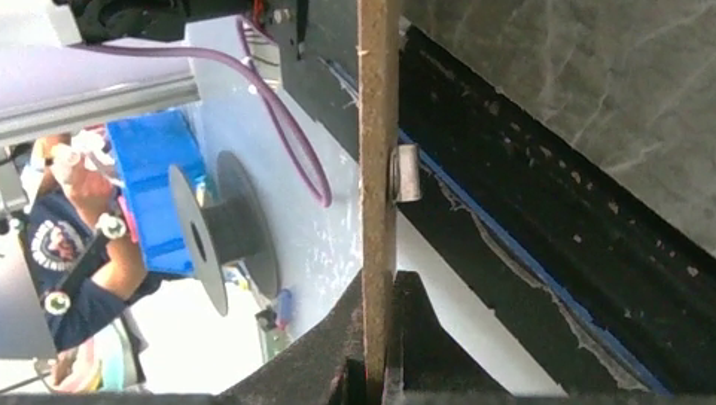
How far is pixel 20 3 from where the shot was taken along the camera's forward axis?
1.461 ft

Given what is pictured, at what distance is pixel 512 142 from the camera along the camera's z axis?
30.4cm

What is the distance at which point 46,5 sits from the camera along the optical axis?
1.477ft

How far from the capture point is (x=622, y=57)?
9.08 inches

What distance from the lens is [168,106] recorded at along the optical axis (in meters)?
0.89

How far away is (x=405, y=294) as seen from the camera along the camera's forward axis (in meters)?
0.12

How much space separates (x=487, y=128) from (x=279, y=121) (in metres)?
0.32

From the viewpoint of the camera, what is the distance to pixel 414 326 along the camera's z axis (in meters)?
0.10

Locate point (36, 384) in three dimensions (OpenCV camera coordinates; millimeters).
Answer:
(-1511, 862, 3185)

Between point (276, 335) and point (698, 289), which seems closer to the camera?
point (698, 289)

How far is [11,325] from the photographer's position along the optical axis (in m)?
0.98

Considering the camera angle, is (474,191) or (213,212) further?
(213,212)

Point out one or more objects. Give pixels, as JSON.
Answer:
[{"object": "plain brown board", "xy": [377, 66]}]

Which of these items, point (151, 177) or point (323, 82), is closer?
point (323, 82)

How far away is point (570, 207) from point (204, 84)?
646 mm

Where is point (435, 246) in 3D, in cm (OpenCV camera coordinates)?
(4.9, 2.7, 39.9)

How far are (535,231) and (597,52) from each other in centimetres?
10.0

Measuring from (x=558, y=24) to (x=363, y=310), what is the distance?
0.19m
